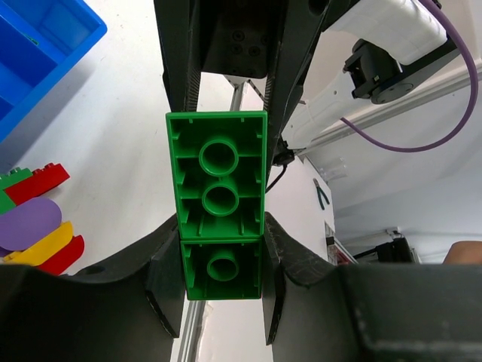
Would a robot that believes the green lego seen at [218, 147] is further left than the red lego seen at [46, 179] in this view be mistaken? yes
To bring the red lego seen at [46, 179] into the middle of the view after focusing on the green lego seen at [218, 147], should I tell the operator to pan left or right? left
